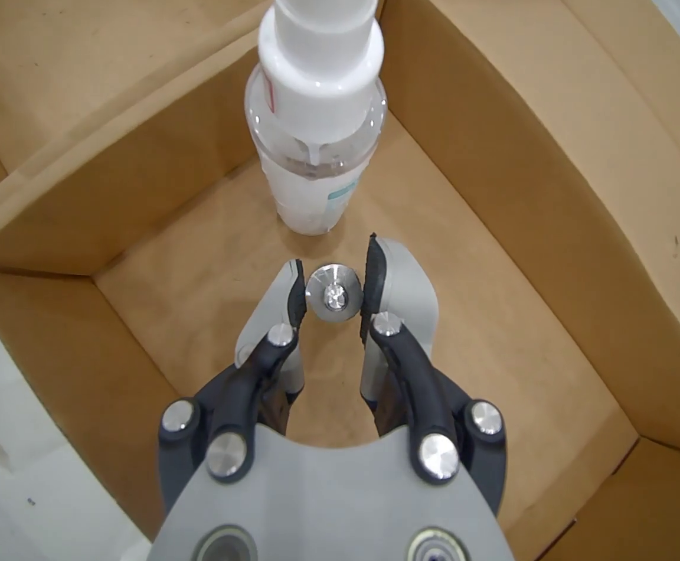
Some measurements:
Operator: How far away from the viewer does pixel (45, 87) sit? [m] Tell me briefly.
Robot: Measured from the camera, pixel (45, 87) is 0.155 m away.
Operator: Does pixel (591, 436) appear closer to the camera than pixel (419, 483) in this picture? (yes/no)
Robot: no
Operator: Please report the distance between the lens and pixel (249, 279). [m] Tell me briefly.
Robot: The estimated depth of pixel (249, 279) from the camera is 0.165 m.
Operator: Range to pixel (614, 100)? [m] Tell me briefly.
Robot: Along the camera's viewing axis, pixel (614, 100) is 0.165 m out.
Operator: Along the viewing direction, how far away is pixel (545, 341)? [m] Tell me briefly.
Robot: The estimated depth of pixel (545, 341) from the camera is 0.182 m.
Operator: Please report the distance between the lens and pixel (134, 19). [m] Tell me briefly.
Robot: Pixel (134, 19) appears at a camera distance of 0.162 m.
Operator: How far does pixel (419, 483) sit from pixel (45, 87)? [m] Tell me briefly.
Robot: The Euclidean distance from pixel (45, 87) to pixel (419, 483) measures 0.275 m.
